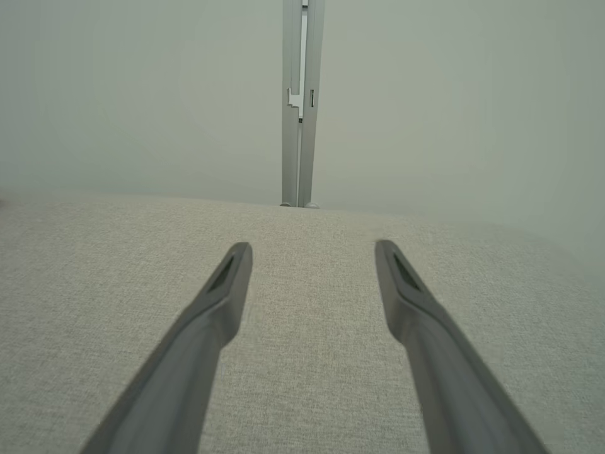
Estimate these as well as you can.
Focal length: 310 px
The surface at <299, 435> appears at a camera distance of 18.8 cm.
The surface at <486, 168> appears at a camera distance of 69.5 cm.
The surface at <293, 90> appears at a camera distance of 66.3 cm.
